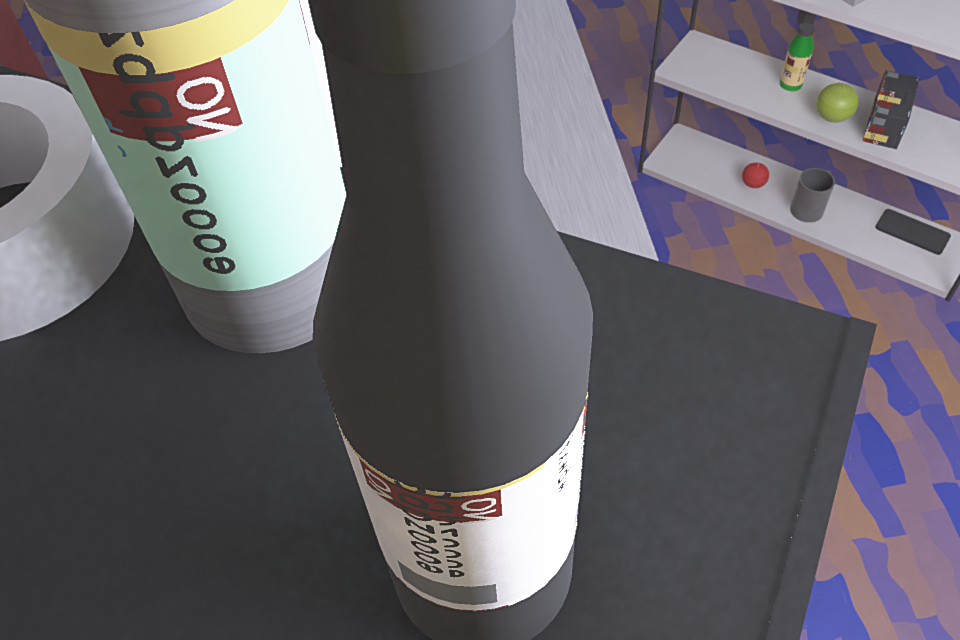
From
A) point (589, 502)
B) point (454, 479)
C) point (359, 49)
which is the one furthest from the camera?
point (589, 502)

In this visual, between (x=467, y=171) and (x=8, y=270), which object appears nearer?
(x=467, y=171)

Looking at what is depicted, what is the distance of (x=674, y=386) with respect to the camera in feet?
1.125

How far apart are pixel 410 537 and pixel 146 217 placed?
15.6 cm

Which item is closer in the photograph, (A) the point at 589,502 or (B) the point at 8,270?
(A) the point at 589,502

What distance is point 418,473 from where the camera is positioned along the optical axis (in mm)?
191

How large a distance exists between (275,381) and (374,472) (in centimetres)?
16.2

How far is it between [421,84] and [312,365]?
0.242 metres

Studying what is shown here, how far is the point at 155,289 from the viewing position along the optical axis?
0.384 metres

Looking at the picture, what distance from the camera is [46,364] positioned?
1.192 feet

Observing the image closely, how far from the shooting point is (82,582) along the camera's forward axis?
1.012ft

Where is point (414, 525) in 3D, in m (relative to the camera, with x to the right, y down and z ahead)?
(-0.015, 0.048, 0.215)

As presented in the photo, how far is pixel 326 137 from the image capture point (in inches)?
12.49

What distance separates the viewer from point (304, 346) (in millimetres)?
363

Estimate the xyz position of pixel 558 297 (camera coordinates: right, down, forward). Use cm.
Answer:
(1.5, -0.4, 17.5)

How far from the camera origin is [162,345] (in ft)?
1.202

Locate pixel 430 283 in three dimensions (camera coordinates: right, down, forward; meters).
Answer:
(-0.009, -0.006, 0.157)

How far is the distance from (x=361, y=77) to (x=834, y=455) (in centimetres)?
25.4

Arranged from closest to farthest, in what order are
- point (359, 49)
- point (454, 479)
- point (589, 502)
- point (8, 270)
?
point (359, 49) < point (454, 479) < point (589, 502) < point (8, 270)

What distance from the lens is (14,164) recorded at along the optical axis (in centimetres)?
41.7

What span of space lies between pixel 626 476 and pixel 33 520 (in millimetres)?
211

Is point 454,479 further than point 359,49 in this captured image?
Yes

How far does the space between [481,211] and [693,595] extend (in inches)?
7.63
